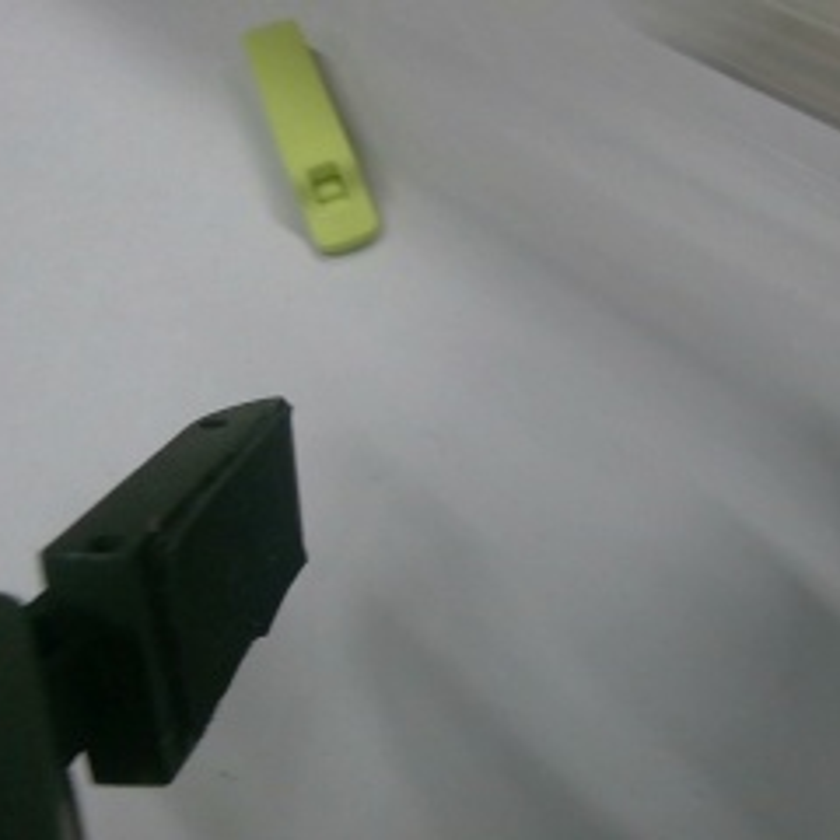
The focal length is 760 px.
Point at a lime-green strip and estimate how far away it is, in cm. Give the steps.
Pixel: (316, 155)
Edges: (278, 149), (340, 125)
Apparent size = √((340 - 278)² + (149 - 125)²) = 66 px
Real size ≈ 1.3 cm
Distance = focal length × real size / apparent size = 760 × 1.3 / 66 = 15.0 cm
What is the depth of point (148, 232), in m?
0.151
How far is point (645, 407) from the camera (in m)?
0.128
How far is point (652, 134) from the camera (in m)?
0.159
